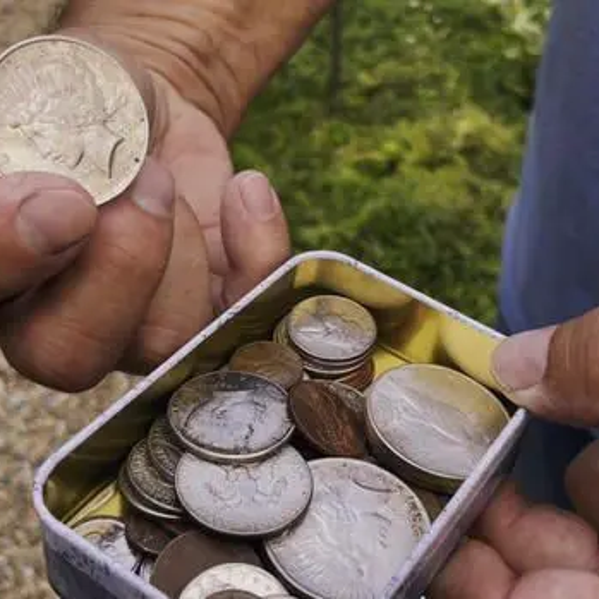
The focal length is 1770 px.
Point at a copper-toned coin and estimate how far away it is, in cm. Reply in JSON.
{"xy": [268, 363], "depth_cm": 38.3}
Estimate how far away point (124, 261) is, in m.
0.378
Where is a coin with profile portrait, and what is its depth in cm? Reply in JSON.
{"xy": [62, 114], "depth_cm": 39.8}
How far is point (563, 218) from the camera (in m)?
0.439
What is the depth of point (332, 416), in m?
0.378
